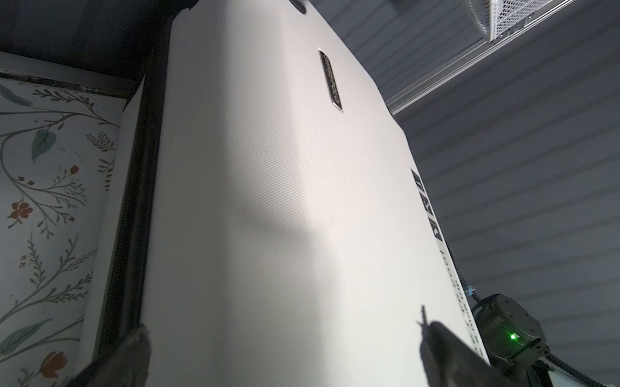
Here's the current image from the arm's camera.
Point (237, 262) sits 0.110 m from the camera.
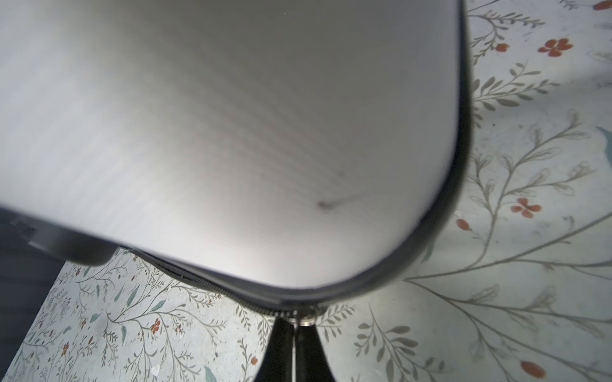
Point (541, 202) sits 0.128 m from the camera.
